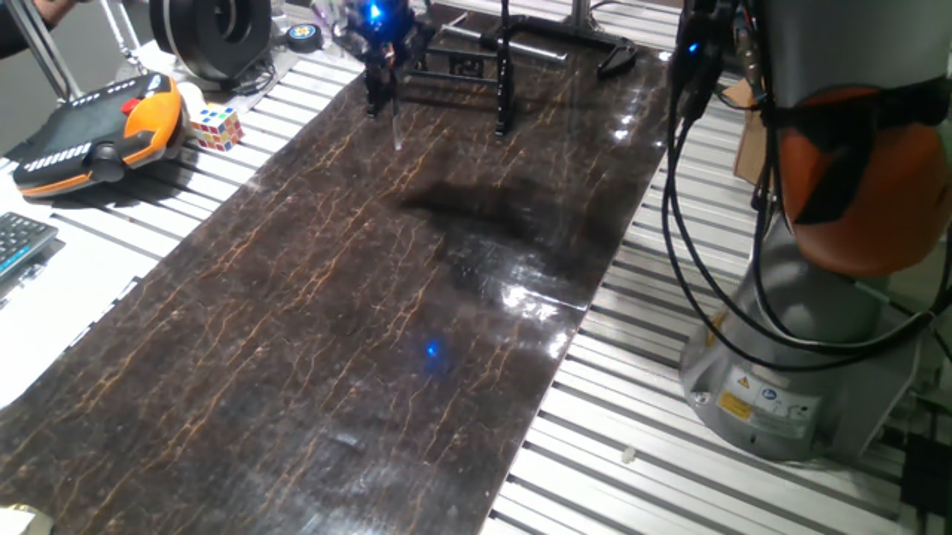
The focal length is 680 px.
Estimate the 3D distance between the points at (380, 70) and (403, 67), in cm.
3.3
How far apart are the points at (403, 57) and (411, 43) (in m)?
0.021
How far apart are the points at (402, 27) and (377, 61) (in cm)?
7.1
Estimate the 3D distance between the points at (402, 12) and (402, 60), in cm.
9.6
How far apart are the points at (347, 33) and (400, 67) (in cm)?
8.9
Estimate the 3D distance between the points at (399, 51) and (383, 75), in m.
0.060
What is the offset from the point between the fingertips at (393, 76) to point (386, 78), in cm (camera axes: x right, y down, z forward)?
-0.8, 0.6, -1.4
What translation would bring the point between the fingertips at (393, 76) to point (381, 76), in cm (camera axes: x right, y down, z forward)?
-1.5, 0.3, -1.1
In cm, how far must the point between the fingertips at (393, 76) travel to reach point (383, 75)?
2.4
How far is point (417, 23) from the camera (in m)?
0.849
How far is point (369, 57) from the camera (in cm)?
89.8
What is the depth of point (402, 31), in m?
0.852
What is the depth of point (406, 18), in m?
0.833
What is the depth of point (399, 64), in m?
0.906
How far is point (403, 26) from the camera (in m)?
0.843
